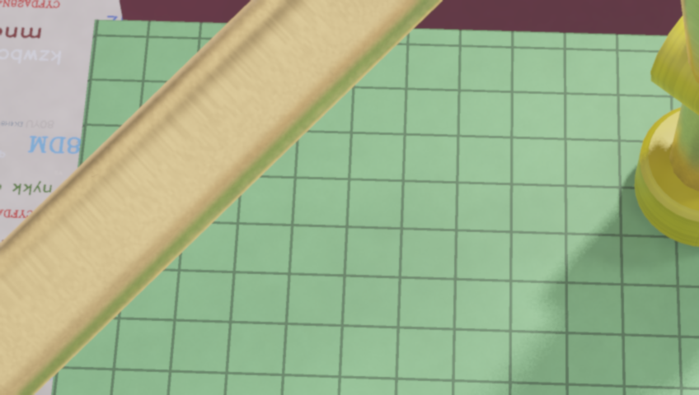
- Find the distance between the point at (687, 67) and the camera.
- ~1.049 meters.
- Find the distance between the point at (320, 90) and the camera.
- ~0.688 meters.
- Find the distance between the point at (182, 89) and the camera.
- ~0.688 meters.
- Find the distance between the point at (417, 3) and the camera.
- ~0.690 meters.
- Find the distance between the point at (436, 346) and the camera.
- ~1.131 meters.
